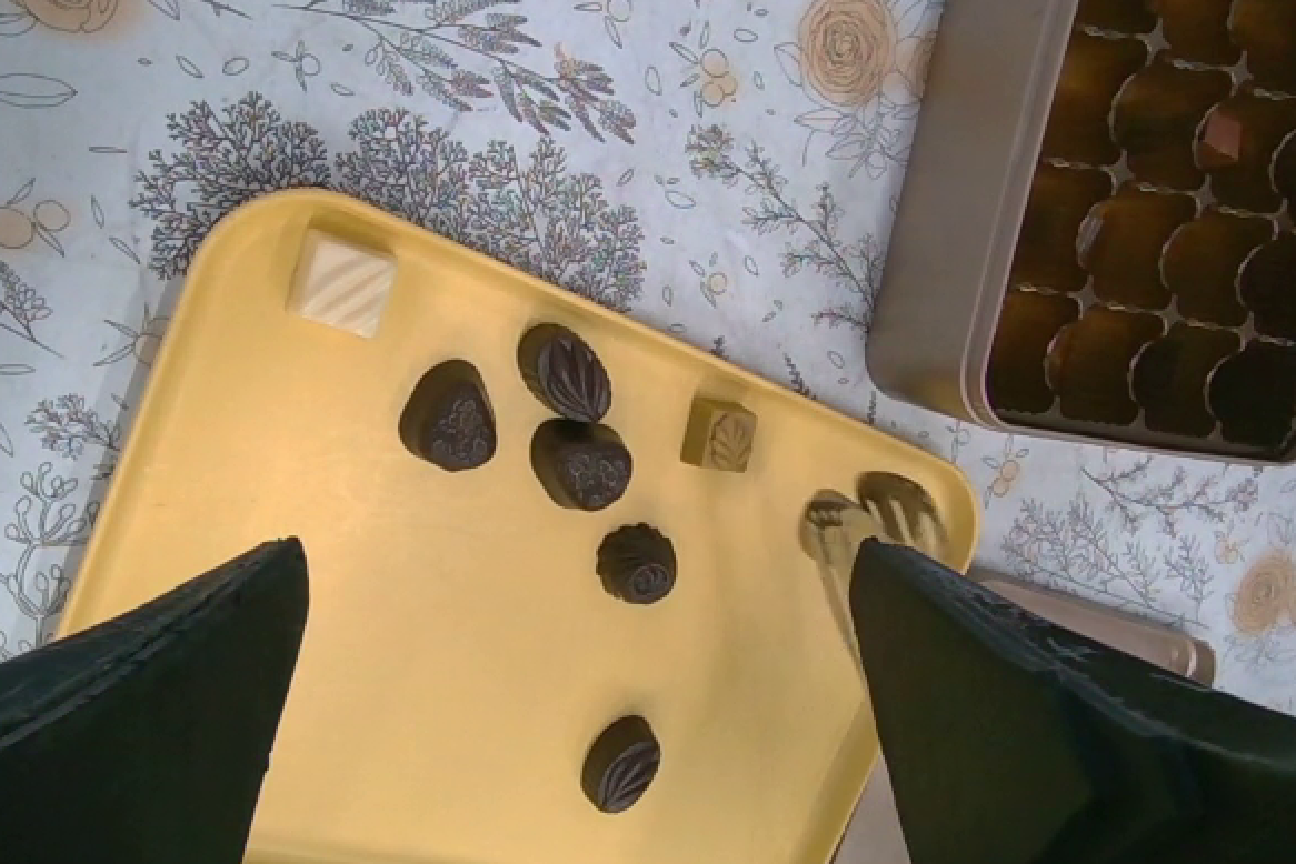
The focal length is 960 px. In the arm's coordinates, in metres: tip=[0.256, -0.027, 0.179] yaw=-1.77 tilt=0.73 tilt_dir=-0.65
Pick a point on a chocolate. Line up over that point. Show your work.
Chocolate: at (445, 425)
Going straight down, the gripper lands at: (398, 394)
Gap right in the image ~ 0.012 m
Gap up in the image ~ -0.008 m
Image right, in the arm's axes = (cos(yaw), sin(yaw)) = (cos(-1.77), sin(-1.77)) = (-0.198, -0.980)
Image up, in the arm's axes = (-sin(yaw), cos(yaw)) = (0.980, -0.198)
Move = gap right * image right + gap up * image up = 0.012 * (-0.198, -0.980) + (-0.008) * (0.980, -0.198) = (-0.010, -0.010) m
Target = tip + move = (0.256, -0.027) + (-0.010, -0.010) = (0.246, -0.037) m
Length of the move = sqrt((-0.010)**2 + (-0.010)**2) = 0.014 m
Lined up to begin with (within 0.02 m)? 0.014 < 0.02, so yes
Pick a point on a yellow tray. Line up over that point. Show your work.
Yellow tray: at (479, 658)
Going straight down, the gripper lands at: (398, 394)
Gap right in the image ~ 0.024 m
Gap up in the image ~ -0.095 m
Image right, in the arm's axes = (cos(yaw), sin(yaw)) = (cos(-1.77), sin(-1.77)) = (-0.198, -0.980)
Image up, in the arm's axes = (-sin(yaw), cos(yaw)) = (0.980, -0.198)
Move = gap right * image right + gap up * image up = 0.024 * (-0.198, -0.980) + (-0.095) * (0.980, -0.198) = (-0.098, -0.005) m
Target = tip + move = (0.256, -0.027) + (-0.098, -0.005) = (0.158, -0.032) m
Length of the move = sqrt((-0.098)**2 + (-0.005)**2) = 0.098 m
Lined up to begin with (within 0.02 m)? 0.098 >= 0.02, so no
